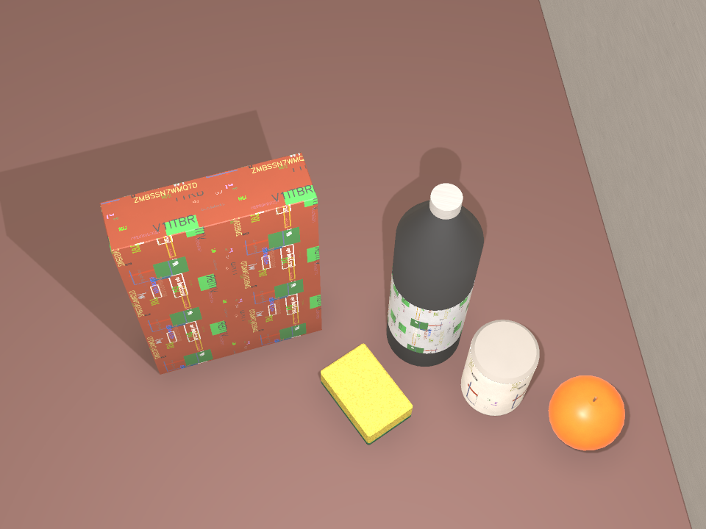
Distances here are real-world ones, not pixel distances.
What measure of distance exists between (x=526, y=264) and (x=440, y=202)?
353 millimetres

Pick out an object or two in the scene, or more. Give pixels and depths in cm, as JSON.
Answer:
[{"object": "box", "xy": [220, 261], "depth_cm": 105.3}, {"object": "bottle", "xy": [432, 277], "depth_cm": 104.9}]

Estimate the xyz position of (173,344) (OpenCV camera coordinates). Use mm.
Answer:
(-198, 89, 1186)

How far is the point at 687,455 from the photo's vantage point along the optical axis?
1799mm

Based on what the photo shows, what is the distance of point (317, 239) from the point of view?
1.073 m

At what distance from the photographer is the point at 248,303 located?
115.1 cm

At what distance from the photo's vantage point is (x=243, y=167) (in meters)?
1.017

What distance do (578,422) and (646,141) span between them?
0.799 metres

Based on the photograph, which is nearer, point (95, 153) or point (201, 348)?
point (201, 348)

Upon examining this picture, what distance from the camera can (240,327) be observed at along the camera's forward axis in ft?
3.931

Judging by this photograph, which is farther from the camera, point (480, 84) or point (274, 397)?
point (480, 84)

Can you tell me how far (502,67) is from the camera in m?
1.455

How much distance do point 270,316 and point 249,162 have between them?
10.54 inches

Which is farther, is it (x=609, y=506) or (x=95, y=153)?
(x=95, y=153)

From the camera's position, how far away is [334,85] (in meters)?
1.438

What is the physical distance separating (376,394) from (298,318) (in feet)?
0.404

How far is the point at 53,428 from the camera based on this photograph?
121.3cm

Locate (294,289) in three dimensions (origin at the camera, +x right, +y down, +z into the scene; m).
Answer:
(-0.063, 0.027, 1.157)
